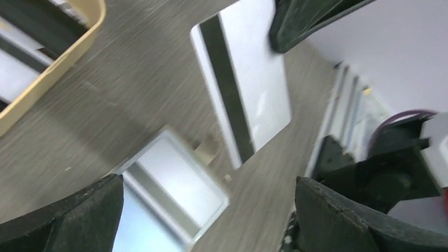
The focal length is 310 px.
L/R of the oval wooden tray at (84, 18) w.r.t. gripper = left
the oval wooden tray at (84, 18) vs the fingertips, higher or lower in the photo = higher
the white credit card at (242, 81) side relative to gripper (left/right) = right
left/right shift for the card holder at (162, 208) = left by 1.7 inches
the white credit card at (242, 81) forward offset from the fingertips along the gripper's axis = 1.7 inches
